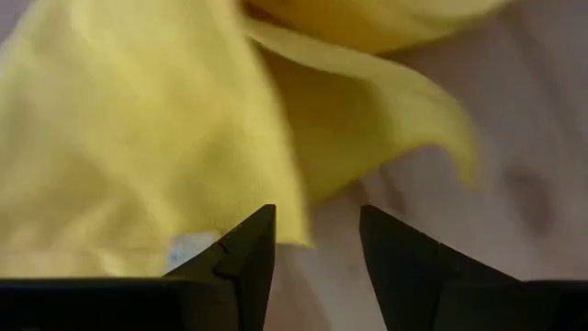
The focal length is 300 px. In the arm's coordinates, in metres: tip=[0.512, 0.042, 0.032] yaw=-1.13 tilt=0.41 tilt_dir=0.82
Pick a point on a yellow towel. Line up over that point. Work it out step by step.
Yellow towel: at (188, 115)
Going straight down, the gripper lands at: (327, 212)
Error right in the image ≈ -0.066 m
Error up in the image ≈ 0.045 m
Image right, in the arm's axes = (cos(yaw), sin(yaw)) = (cos(-1.13), sin(-1.13)) = (0.427, -0.904)
Image up, in the arm's axes = (-sin(yaw), cos(yaw)) = (0.904, 0.427)
Move = error right × image right + error up × image up = -0.066 × (0.427, -0.904) + 0.045 × (0.904, 0.427) = (0.012, 0.079) m
Goal = tip + move = (0.512, 0.042) + (0.012, 0.079) = (0.524, 0.121) m
Distance to move = √(0.012² + 0.079²) = 0.080 m
Already lined up (within 0.02 m)? 0.080 ≥ 0.02, so no
